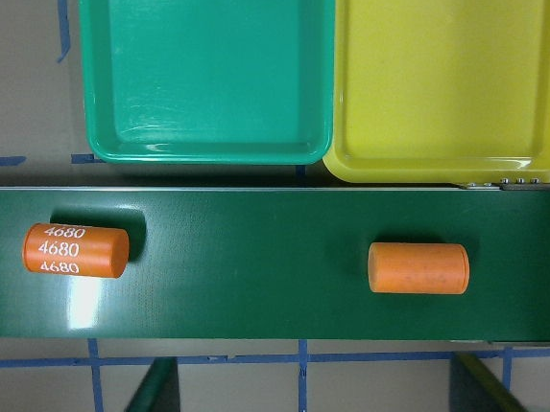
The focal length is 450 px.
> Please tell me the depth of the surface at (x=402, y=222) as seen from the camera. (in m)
The distance between the lens and the surface at (x=402, y=222) is 0.423 m.
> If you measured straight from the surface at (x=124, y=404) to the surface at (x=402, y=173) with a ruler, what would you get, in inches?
The direct distance between the surface at (x=124, y=404) and the surface at (x=402, y=173) works out to 16.5 in.
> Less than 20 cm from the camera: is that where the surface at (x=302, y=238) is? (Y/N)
N
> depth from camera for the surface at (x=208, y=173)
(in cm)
From where the picture was taken, the surface at (x=208, y=173) is about 48.5 cm away.
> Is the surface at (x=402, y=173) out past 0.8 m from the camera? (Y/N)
N
